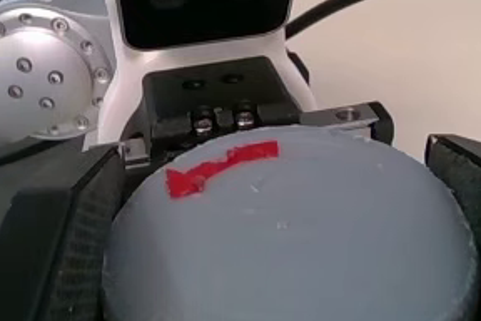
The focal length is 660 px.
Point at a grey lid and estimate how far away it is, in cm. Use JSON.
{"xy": [291, 303], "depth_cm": 7.2}
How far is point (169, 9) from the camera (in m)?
0.15
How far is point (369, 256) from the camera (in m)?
0.08
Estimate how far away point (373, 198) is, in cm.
8.4
